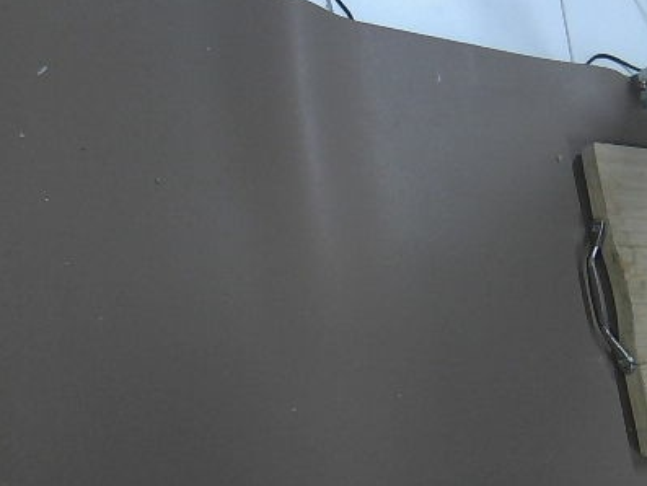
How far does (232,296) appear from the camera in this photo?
0.429 meters

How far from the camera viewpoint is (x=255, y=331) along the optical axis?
16.83 inches

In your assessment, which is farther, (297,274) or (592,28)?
(592,28)

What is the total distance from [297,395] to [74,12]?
25.3cm

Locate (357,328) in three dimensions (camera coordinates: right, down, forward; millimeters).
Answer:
(21, 52, 453)

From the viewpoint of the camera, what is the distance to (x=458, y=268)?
1.624 feet

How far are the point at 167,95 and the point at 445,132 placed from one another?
191mm

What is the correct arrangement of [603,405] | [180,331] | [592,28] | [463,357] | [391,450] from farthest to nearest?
[592,28], [603,405], [463,357], [391,450], [180,331]

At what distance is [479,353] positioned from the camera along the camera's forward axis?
18.98 inches

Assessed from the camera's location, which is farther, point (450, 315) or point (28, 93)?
point (450, 315)

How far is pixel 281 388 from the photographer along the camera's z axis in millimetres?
424

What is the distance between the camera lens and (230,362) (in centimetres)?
41.7

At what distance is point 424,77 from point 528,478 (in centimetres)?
27.9

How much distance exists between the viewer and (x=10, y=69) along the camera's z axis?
1.380ft

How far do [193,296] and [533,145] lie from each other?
0.285 m

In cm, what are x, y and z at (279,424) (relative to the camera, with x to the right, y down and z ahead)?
(-2.4, 10.1, 41.8)

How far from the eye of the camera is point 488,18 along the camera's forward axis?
70.7 centimetres

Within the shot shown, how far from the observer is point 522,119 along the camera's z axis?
56.2 centimetres

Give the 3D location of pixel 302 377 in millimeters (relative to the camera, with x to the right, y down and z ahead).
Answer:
(-12, 77, 431)

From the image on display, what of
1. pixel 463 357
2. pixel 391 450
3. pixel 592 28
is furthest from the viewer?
pixel 592 28

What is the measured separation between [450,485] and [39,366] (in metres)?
0.242

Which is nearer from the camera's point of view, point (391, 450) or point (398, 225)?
point (391, 450)

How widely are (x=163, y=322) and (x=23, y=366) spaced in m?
0.072
